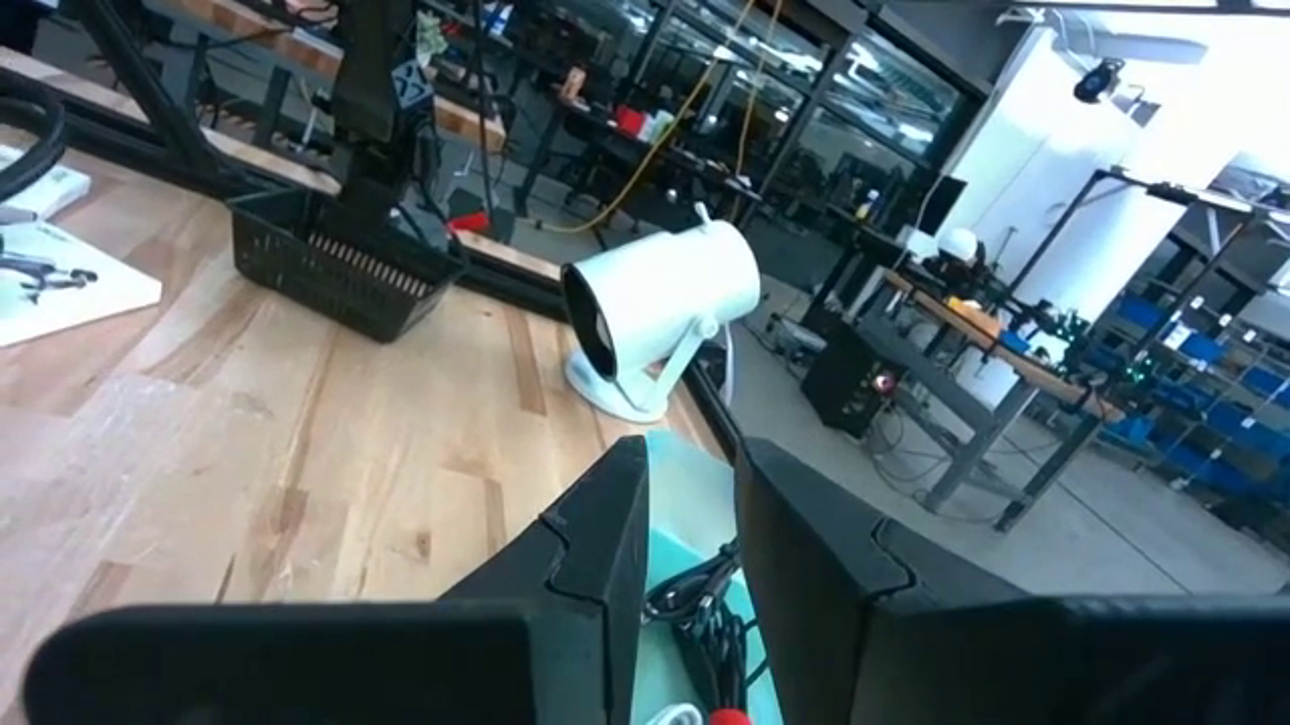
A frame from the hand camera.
Operator: Could you tell me how far apart the white cylinder @ (674,278) and the black slotted basket @ (365,274) really are?
Robot: 23.8cm.
Operator: How long is the white cylinder @ (674,278) in actual size?
Robot: 17.1cm.
Operator: Can the hand, opened 20cm, get around the white cylinder @ (674,278)? Return a boolean.
Robot: True
Operator: How far back from the lens is the black slotted basket @ (365,274)?
Robot: 48.2cm.
